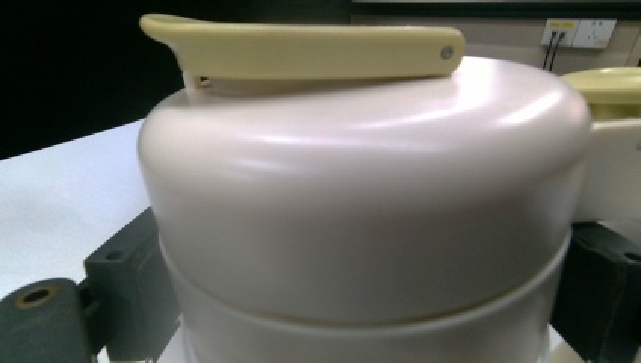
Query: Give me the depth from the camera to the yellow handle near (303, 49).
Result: approximately 0.051 m
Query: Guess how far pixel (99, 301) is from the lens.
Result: approximately 0.064 m
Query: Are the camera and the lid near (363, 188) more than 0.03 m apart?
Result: yes
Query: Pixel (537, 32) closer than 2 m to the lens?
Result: yes
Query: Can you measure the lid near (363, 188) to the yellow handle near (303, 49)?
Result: approximately 0.025 m
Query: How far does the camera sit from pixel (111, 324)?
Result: approximately 0.065 m
